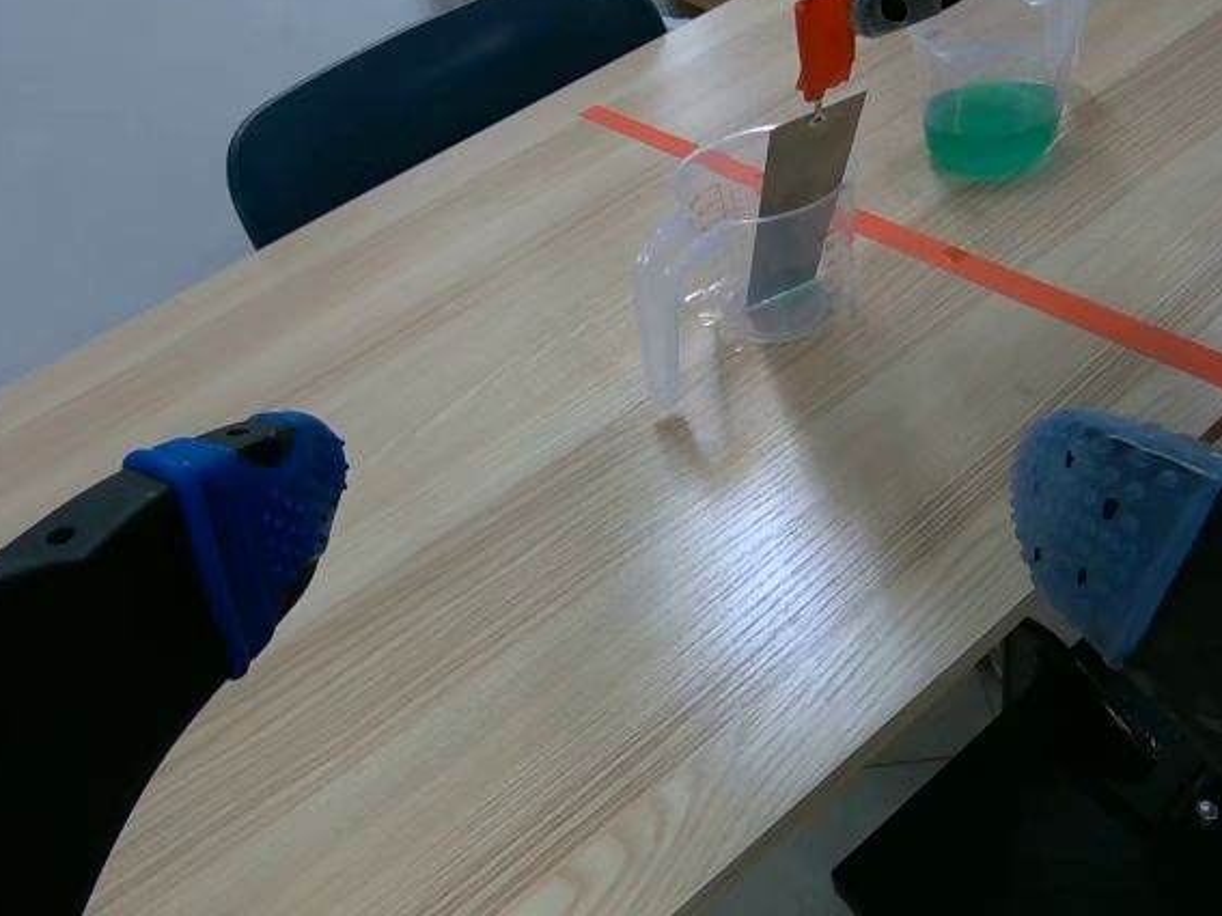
> If the strip at (1067, 307) were pushed directly toward the centre of the photo, which way would it move in the image, left or right?
left
> If this photo were flipped top to bottom, which half would the green liquid at (990, 130) appear in, left or right?
right
> The strip at (1067, 307) would fall on which page of a book spread, right or left, if the image is printed as-is?
right
